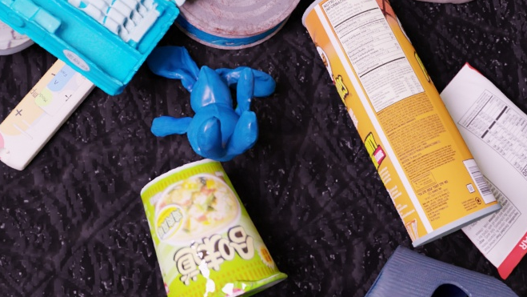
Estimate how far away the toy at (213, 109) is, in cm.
59.0
